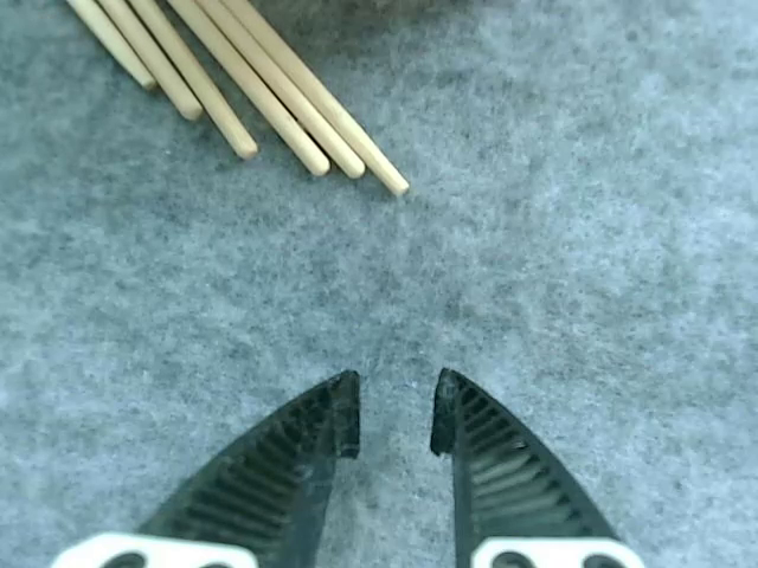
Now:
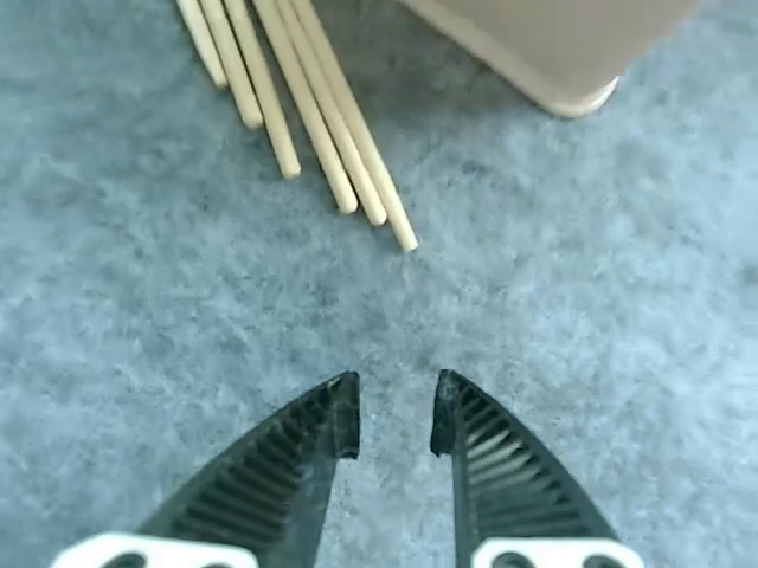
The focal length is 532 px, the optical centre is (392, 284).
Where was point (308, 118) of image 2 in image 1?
[248, 87]
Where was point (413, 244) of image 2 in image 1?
[404, 185]
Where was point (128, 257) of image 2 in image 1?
[112, 293]
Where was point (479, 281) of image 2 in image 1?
[491, 201]
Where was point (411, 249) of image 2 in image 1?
[403, 191]
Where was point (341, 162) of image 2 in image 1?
[298, 123]
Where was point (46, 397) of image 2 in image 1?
[73, 453]
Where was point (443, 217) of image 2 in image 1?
[430, 144]
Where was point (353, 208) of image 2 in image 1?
[326, 168]
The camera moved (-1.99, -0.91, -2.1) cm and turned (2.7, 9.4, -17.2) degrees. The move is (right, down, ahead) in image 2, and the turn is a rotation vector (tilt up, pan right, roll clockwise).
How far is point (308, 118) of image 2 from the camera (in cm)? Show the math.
Same point in image 1: (248, 87)
Lens distortion: small
Corrected for the turn = (248, 87) rotated by (-2.7, -9.4, 17.2) degrees = (219, 58)
Parallax in x = 219 - 308 = -89 px
Pixels from centre = 219 - 392 = -173 px
Depth = (focal length * move right - pixels from centre * move ahead) / parallax = (532 * (-1.99) - (-173) * (-2.1)) / (-89) = (-1058.68 - 363.3) / (-89) = -1421.98 / (-89) = 16.0 cm
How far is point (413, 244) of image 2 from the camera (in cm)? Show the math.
Same point in image 1: (404, 185)
Lens distortion: small
Corrected for the turn = (404, 185) rotated by (-2.7, -9.4, 17.2) degrees = (343, 205)
Parallax in x = 343 - 413 = -70 px
Pixels from centre = 343 - 392 = -49 px
Depth = (focal length * move right - pixels from centre * move ahead) / parallax = (532 * (-1.99) - (-49) * (-2.1)) / (-70) = (-1058.68 - 102.9) / (-70) = -1161.58 / (-70) = 16.6 cm
